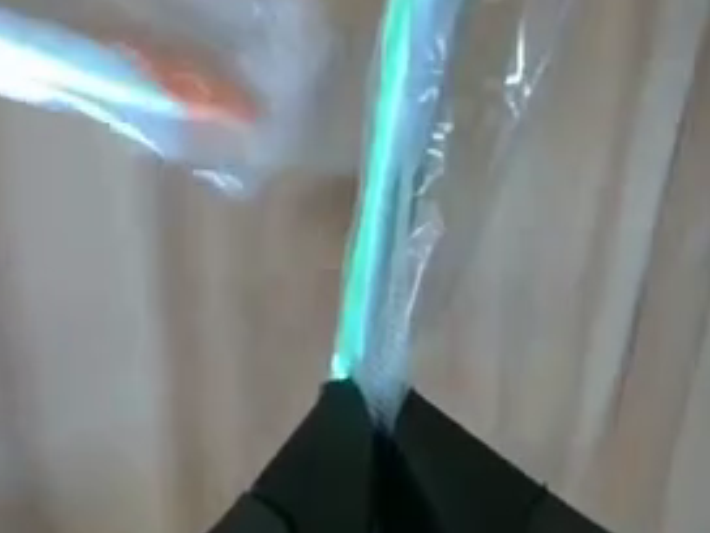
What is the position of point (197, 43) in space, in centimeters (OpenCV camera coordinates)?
(-2.6, -3.7, 13.9)

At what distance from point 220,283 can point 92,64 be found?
1.82 inches

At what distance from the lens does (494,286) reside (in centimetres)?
15.3

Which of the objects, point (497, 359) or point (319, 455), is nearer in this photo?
point (319, 455)

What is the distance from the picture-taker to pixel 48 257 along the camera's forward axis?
6.39 inches

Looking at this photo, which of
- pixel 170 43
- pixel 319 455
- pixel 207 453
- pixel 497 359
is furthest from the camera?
pixel 207 453

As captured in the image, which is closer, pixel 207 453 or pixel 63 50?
pixel 63 50

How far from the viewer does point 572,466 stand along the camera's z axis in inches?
6.68

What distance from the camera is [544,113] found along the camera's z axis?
13.8cm

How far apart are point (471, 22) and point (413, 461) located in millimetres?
77

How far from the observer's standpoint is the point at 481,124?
0.140 metres

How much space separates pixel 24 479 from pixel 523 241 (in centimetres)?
12.7

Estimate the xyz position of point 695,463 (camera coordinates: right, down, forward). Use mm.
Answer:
(64, 38, 166)

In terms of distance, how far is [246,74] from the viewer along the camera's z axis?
0.141m

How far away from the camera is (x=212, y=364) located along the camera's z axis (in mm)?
169

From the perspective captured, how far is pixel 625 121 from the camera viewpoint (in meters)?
0.137

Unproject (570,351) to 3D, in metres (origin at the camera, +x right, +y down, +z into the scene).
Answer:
(0.039, 0.016, 0.158)

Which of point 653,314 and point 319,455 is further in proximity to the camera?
point 653,314

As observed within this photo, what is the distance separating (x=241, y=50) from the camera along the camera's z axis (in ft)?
0.455

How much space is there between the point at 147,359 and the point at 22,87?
0.059 metres

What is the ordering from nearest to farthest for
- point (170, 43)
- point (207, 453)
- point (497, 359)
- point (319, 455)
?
point (319, 455), point (170, 43), point (497, 359), point (207, 453)

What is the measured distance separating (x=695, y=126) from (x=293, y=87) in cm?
6.4

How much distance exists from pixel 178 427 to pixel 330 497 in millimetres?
112
